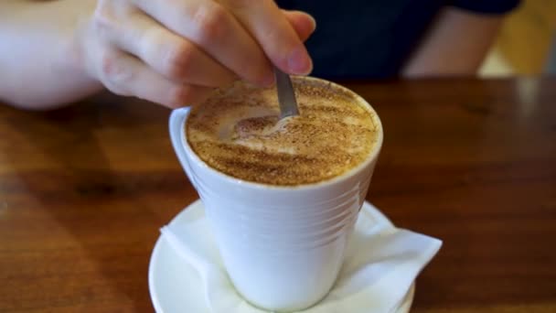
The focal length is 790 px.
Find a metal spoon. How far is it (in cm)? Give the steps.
Pixel: (285, 94)
Opposite edges: (279, 69), (290, 115)
Span in the image = √((290 - 279)² + (115 - 69)²) = 47 px
True span ≈ 2.2 cm
Depth = focal length · true span / span in the image = 790 · 2.2 / 47 = 37.0 cm
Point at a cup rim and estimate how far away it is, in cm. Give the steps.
Pixel: (300, 186)
Opposite edges: (192, 160), (382, 134)
Span in the image = √((382 - 192)² + (160 - 134)²) = 192 px
True span ≈ 8.1 cm
Depth = focal length · true span / span in the image = 790 · 8.1 / 192 = 33.3 cm
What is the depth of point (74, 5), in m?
0.468
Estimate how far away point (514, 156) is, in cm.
49.1
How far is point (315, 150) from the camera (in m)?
0.349
